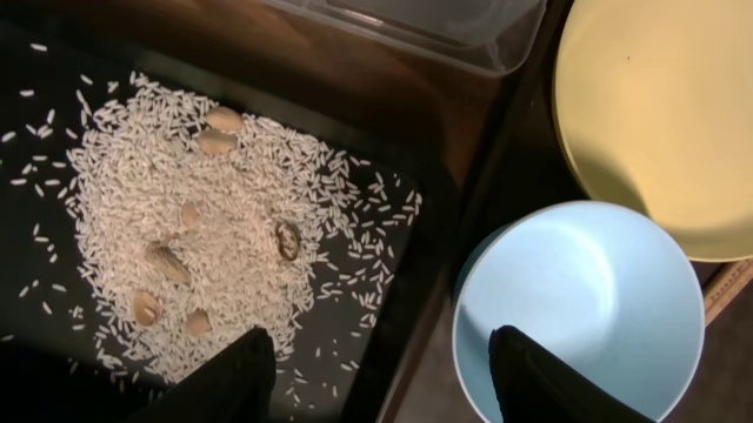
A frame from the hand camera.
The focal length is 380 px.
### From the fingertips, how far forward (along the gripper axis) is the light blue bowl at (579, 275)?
11 centimetres

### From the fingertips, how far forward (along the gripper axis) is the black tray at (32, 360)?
8 centimetres

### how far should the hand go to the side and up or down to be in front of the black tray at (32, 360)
left by 18 centimetres, down by 9 centimetres

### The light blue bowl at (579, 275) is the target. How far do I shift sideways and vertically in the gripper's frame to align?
right by 12 centimetres, down by 6 centimetres

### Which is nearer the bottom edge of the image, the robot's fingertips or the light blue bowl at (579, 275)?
the robot's fingertips

